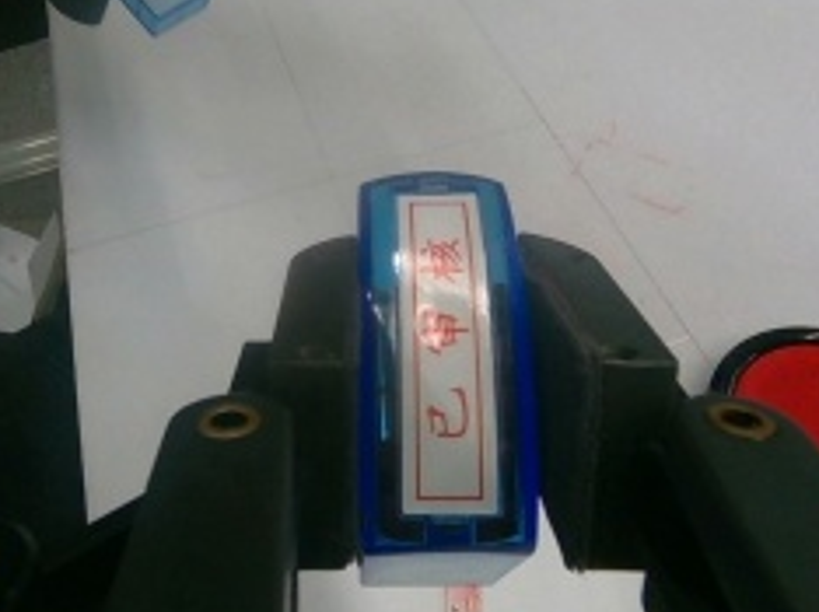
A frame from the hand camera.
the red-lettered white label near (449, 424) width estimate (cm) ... 1.1
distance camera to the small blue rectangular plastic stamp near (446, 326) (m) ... 0.090
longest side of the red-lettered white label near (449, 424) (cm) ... 3.8
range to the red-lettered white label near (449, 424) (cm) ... 8.6
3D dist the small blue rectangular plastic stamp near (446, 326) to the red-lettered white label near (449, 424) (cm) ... 1.1
